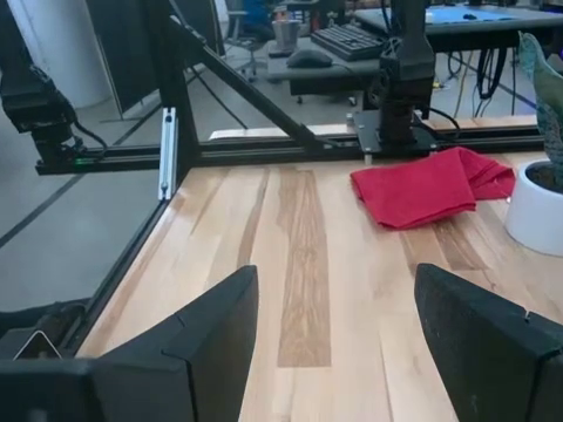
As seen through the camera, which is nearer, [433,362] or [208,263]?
[433,362]

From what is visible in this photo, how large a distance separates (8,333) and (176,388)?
1.099ft

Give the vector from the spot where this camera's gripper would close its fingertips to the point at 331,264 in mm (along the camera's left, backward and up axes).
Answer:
(-40, -319, -41)

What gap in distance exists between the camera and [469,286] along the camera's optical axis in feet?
0.281

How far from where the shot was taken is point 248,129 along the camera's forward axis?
2.665ft

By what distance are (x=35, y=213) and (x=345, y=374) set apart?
8.446 feet

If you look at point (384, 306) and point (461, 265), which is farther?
point (461, 265)

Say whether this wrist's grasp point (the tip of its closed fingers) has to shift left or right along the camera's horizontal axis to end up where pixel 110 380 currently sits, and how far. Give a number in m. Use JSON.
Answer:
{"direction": "left", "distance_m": 0.034}

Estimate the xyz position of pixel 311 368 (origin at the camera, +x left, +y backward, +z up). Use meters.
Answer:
(-0.026, -0.317, -0.132)

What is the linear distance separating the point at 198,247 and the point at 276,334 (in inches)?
6.84

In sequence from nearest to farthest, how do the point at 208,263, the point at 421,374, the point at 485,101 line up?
the point at 421,374, the point at 208,263, the point at 485,101

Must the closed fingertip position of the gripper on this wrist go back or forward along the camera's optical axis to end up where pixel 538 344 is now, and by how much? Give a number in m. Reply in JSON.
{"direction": "back", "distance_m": 0.049}

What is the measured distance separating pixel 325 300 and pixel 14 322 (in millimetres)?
618

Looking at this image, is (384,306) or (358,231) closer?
(384,306)

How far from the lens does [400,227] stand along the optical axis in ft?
1.535

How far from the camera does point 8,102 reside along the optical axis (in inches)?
24.81

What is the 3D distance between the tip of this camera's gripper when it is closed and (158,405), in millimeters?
68

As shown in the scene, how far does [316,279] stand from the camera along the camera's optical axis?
1.337ft

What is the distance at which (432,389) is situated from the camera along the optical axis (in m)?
0.289

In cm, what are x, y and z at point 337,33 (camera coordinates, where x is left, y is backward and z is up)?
(-18.9, -126.8, 59.7)

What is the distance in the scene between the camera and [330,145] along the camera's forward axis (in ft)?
2.148

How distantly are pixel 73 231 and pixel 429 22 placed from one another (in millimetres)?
2055

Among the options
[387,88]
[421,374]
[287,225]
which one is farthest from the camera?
[387,88]

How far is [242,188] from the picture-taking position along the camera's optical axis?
0.603 meters

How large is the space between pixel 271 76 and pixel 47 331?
793 millimetres

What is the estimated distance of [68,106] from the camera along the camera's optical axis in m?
0.682

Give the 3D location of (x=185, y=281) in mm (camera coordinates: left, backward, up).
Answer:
(105, -427, -79)
